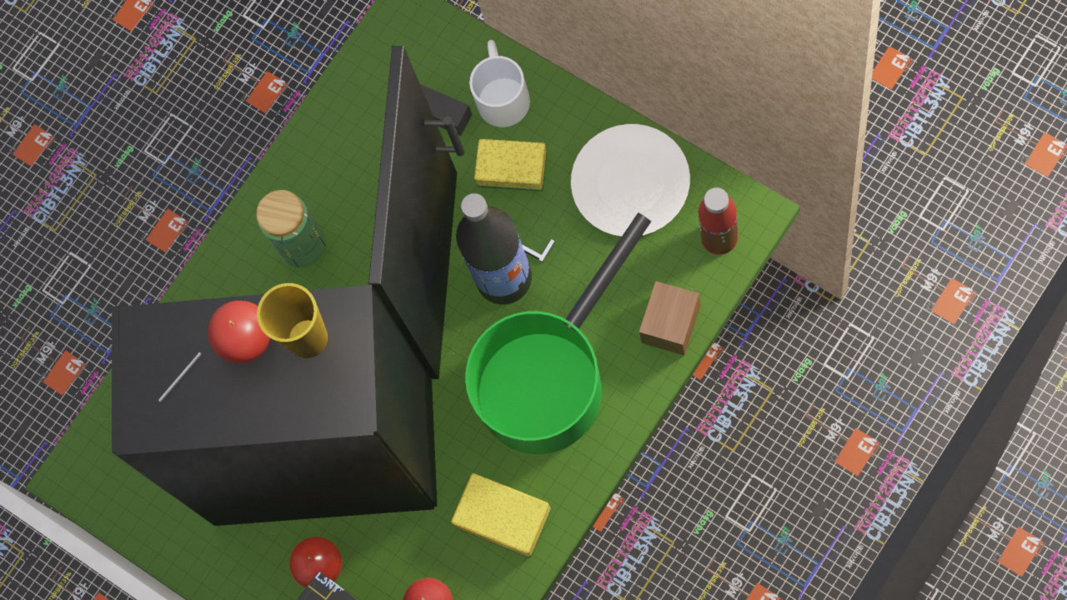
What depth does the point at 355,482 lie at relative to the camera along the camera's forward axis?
260.7cm

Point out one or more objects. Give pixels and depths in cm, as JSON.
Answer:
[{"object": "sponge", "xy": [510, 165], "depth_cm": 288.0}, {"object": "bottle", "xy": [718, 222], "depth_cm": 273.2}]

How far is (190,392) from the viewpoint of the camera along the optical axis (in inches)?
94.69

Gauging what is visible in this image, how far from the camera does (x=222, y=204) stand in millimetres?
3832

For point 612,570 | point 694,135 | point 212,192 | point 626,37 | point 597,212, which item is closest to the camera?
point 597,212

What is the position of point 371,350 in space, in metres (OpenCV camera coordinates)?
(-0.181, 0.056, 2.395)

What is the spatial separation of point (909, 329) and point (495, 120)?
3.414 feet

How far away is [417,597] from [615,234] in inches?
21.68

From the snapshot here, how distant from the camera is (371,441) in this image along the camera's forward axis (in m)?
2.40

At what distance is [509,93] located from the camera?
2.94 metres

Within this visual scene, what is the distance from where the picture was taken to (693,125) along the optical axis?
329.8 centimetres

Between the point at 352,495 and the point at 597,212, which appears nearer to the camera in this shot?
the point at 352,495

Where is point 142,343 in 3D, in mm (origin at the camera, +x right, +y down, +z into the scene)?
(-442, 50, 2427)

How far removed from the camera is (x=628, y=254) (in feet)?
9.02

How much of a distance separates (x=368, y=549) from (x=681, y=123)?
919 mm

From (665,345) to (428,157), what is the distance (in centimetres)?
39.9

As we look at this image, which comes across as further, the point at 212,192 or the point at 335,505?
the point at 212,192

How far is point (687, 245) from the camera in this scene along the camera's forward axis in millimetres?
2856
